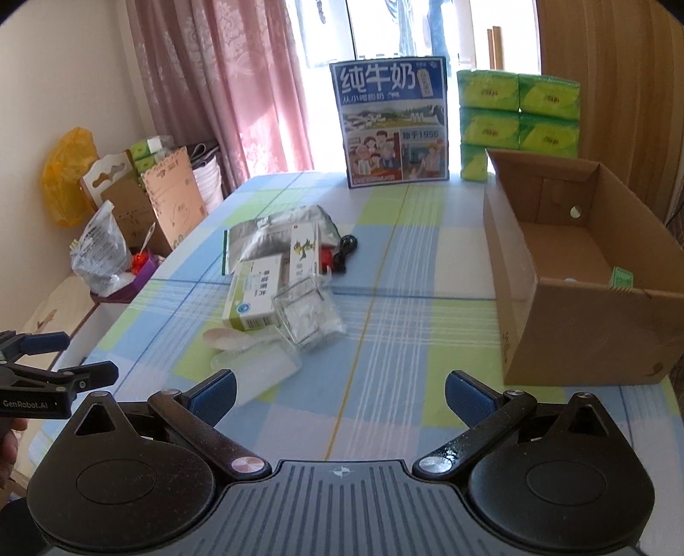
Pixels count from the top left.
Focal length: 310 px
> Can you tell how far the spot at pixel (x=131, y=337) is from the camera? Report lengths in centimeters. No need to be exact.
roughly 41 centimeters
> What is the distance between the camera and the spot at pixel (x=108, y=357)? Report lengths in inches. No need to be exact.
roughly 15 inches
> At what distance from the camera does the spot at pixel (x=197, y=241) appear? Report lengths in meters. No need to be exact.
roughly 0.60 meters
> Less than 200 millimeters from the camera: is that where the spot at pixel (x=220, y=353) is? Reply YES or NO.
NO
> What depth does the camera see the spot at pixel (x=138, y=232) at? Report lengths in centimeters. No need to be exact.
roughly 112 centimeters
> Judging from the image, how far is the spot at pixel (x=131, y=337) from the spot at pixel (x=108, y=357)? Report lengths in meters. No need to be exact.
roughly 0.05 meters
